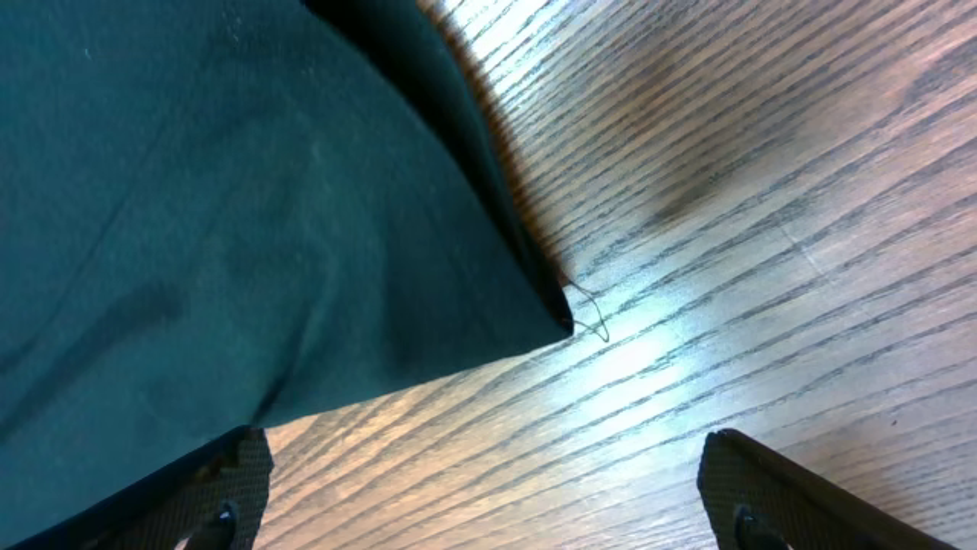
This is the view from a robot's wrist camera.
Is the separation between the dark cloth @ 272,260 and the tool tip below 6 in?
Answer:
yes
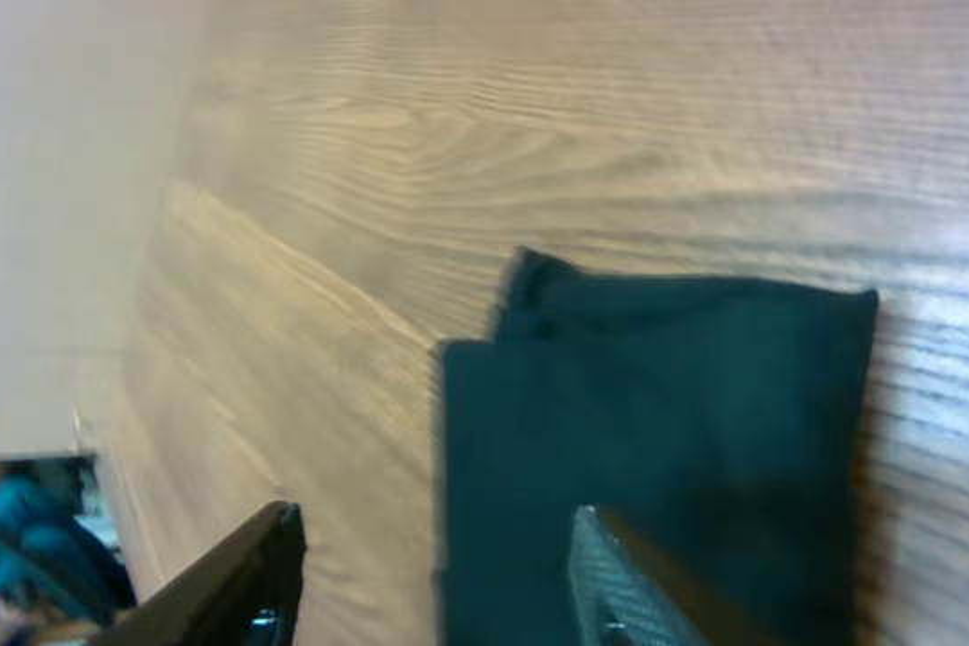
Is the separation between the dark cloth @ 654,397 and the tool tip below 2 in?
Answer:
no
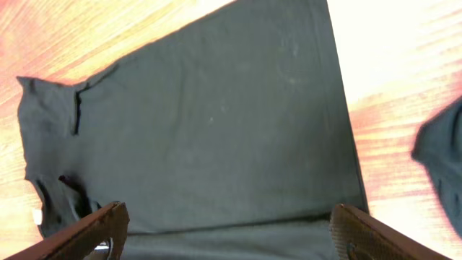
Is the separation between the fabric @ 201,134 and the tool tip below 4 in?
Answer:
no
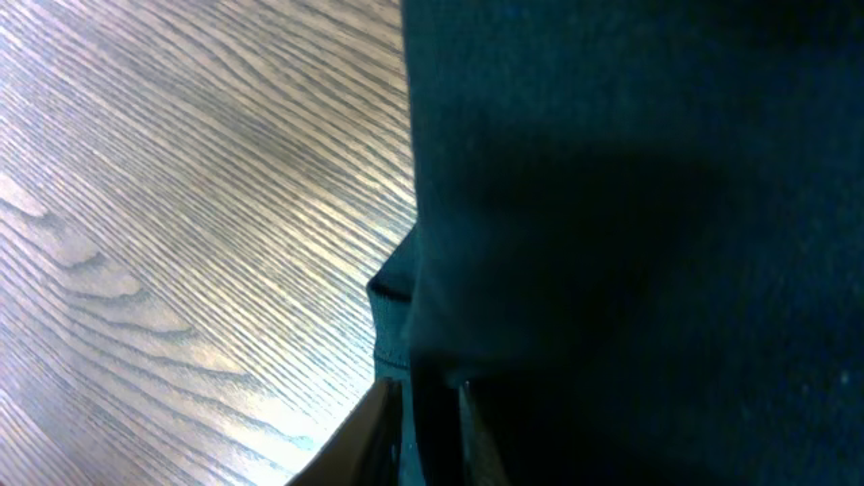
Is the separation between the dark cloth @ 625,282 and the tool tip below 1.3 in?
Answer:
no
